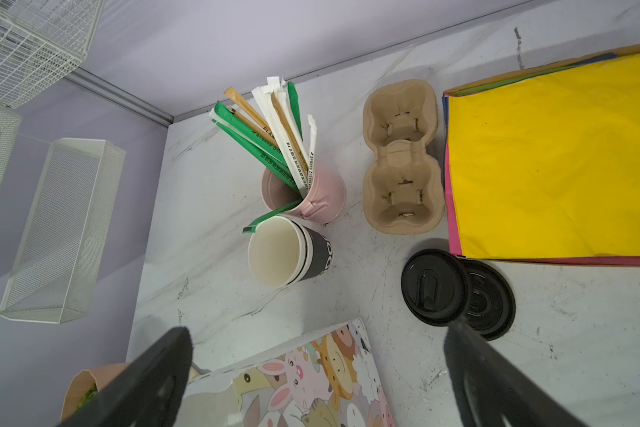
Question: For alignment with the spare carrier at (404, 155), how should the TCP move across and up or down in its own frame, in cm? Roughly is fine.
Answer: right: 12cm, then down: 4cm

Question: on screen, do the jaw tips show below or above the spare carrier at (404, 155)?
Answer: below

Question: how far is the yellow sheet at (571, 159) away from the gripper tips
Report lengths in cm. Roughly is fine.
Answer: 35cm

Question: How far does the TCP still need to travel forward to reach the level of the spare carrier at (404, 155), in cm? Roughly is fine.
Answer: 29cm

